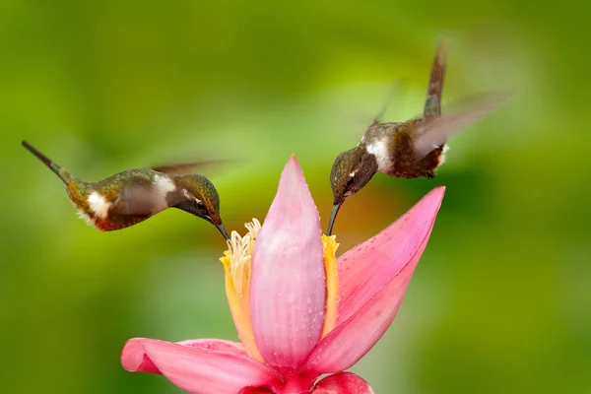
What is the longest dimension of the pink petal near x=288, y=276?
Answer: Approx. 7.1cm.
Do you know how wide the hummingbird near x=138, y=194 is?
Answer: Approx. 1.9cm.
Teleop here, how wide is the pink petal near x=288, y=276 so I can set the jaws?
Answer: Approx. 2.4cm.
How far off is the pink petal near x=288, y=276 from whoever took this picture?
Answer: Approx. 38.9cm.
